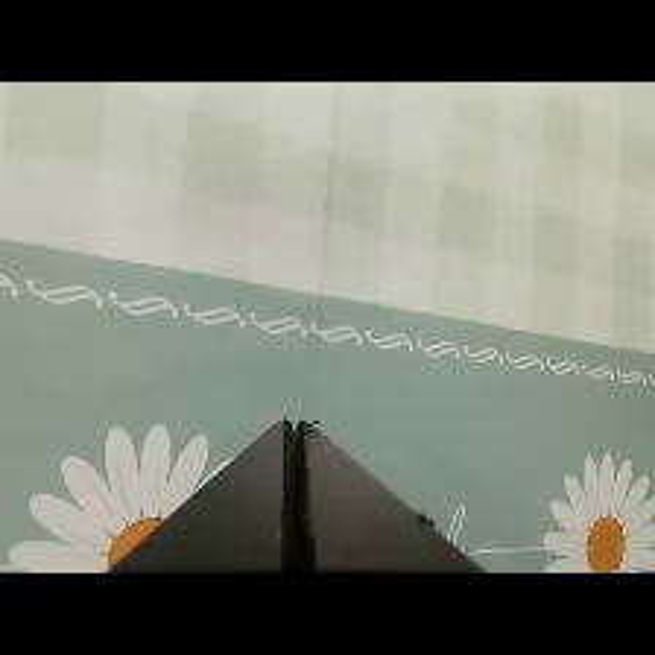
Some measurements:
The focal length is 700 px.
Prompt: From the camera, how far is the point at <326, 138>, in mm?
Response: Somewhere near 368 millimetres.

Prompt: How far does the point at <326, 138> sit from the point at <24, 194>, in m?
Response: roughly 0.155 metres

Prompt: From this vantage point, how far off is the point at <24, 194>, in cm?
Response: It's roughly 29.3 centimetres from the lens.

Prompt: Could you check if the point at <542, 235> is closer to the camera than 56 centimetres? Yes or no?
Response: Yes.

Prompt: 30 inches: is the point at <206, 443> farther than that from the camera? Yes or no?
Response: No.

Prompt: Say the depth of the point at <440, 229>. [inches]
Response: Roughly 15.9 inches from the viewpoint.

